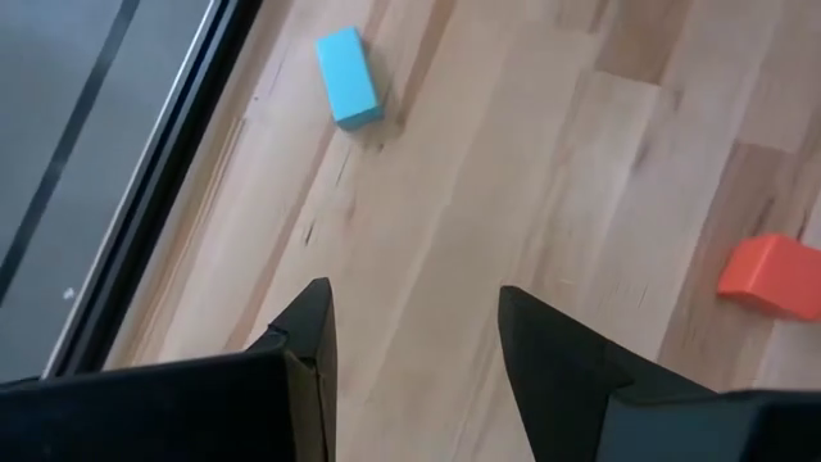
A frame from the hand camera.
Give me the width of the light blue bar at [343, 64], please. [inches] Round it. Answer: approx. 1 inch
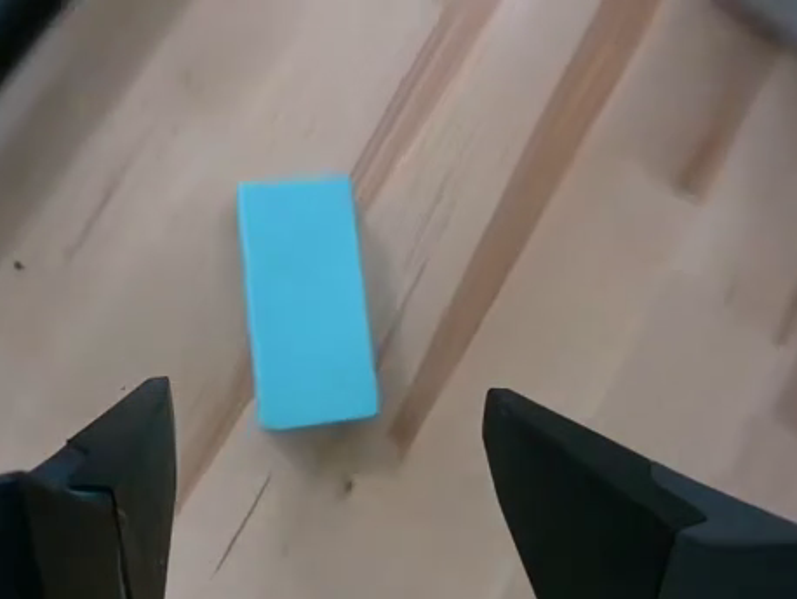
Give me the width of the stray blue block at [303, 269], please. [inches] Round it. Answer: approx. 1 inch
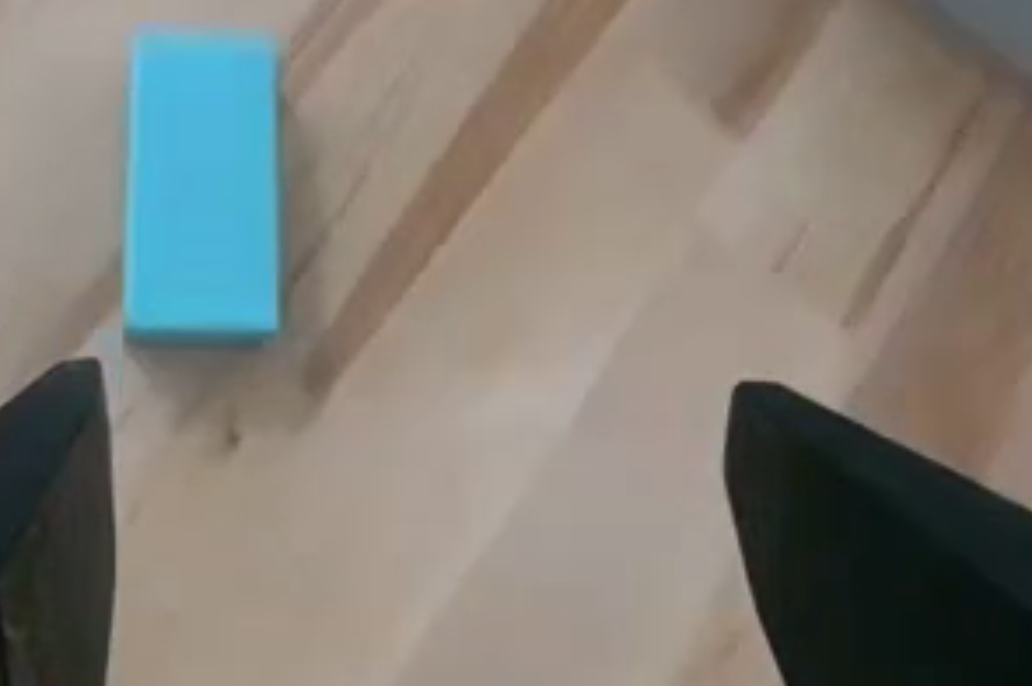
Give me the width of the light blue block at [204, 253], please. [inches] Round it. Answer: approx. 1 inch
